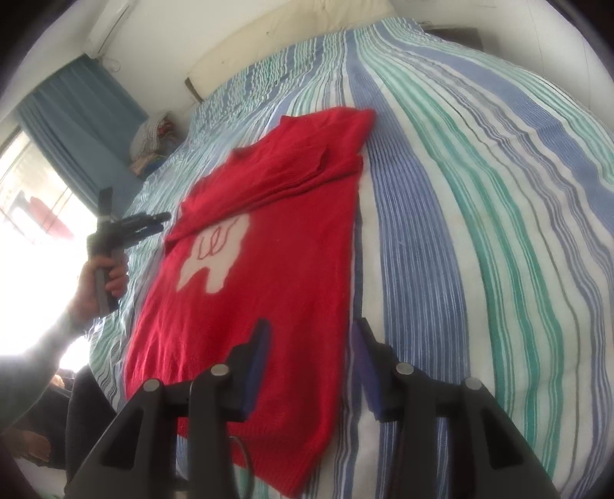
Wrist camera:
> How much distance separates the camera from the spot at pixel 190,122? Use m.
1.521 m
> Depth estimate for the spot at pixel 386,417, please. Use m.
0.063 m
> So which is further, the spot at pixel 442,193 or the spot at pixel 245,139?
the spot at pixel 245,139
